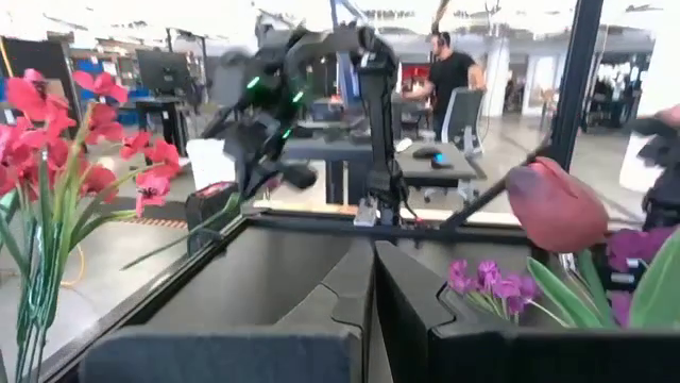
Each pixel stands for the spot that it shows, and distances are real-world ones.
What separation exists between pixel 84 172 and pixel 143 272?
2280 mm

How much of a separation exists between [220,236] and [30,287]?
524mm

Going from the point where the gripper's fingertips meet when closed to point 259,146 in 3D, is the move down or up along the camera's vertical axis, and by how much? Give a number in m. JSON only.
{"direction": "up", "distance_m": 0.086}

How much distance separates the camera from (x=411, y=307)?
0.067 metres

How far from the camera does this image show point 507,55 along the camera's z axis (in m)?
4.688

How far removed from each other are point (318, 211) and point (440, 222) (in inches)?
12.67

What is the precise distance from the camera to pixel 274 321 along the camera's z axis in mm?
530

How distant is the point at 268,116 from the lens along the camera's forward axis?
0.489 m

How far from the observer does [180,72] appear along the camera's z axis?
12.888 feet

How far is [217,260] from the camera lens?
71.1 centimetres

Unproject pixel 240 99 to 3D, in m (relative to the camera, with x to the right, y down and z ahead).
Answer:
(-0.129, -0.120, 0.432)

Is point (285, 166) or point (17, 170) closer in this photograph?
point (17, 170)

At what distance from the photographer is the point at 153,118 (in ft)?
13.220

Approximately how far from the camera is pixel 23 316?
24.2cm

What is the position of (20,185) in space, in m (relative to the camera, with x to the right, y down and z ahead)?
(-0.241, -0.007, 0.255)

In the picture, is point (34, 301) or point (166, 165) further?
point (166, 165)

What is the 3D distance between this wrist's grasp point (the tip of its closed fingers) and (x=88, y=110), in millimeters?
270

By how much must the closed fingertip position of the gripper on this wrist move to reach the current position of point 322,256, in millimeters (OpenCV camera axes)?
(-53, 112, 617)

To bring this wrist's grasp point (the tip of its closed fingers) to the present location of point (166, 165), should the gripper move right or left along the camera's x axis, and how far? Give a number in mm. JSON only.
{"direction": "left", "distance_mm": 171}

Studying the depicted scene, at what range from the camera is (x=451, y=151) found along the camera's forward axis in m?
1.444

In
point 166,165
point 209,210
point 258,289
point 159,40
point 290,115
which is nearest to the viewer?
point 166,165

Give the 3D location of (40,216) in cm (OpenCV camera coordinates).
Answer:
(-22.0, 1.6, 24.7)

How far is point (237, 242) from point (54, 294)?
54.9cm

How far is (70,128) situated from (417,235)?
0.700 m

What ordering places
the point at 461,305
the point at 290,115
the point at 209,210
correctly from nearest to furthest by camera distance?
1. the point at 461,305
2. the point at 290,115
3. the point at 209,210

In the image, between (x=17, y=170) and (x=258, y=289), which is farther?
(x=258, y=289)

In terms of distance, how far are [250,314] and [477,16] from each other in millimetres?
5214
